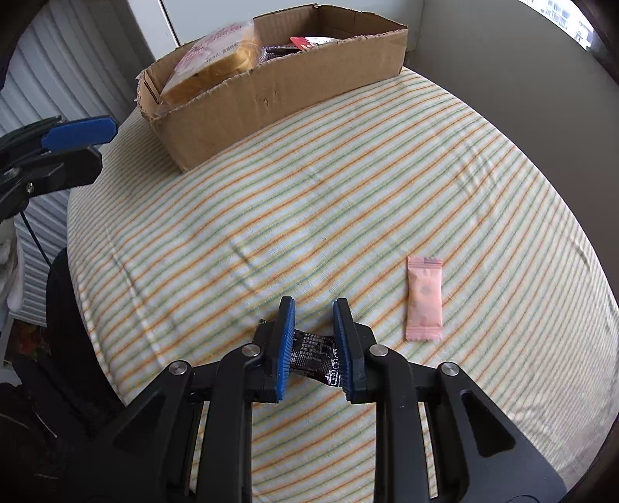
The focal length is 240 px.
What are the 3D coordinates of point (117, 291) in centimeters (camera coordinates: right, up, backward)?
(-14.2, -3.5, -13.0)

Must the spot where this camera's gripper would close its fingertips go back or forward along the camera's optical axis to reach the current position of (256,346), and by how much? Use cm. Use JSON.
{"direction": "back", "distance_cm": 4.9}

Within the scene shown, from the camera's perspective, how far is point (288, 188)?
150 mm

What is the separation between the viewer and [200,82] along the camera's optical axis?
0.450 ft

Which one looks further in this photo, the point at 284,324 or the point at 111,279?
the point at 111,279

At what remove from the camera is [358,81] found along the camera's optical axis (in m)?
0.183

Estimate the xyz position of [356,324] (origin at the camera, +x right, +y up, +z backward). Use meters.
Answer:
(0.020, -0.035, -0.099)

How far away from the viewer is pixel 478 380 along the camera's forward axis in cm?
9.4

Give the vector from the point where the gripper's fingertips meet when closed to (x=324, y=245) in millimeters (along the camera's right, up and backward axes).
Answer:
(7, 36, -4)

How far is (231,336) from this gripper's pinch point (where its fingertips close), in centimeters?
4.7

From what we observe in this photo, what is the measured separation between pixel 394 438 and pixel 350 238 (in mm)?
106

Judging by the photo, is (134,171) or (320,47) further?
(134,171)

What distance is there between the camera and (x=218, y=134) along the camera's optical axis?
0.157 m

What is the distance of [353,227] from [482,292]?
9.1 centimetres

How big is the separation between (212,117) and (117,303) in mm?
152

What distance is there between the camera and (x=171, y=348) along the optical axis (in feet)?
0.376

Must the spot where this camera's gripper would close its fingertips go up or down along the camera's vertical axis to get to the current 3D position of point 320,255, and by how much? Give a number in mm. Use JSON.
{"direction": "up", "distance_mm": 30}

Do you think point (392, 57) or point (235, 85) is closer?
point (235, 85)

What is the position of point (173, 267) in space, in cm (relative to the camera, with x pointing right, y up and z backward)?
(-8.7, -1.5, -13.4)

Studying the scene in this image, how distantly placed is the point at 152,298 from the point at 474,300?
19.9cm

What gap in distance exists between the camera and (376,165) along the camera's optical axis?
0.153 m

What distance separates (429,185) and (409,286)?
7.1 cm

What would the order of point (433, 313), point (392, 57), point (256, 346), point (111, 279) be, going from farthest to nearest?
point (392, 57) → point (111, 279) → point (433, 313) → point (256, 346)

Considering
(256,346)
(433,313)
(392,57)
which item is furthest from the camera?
(392,57)

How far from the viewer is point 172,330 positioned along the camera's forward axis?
119mm

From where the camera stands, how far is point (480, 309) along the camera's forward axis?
11.1cm

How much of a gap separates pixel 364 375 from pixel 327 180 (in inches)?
4.61
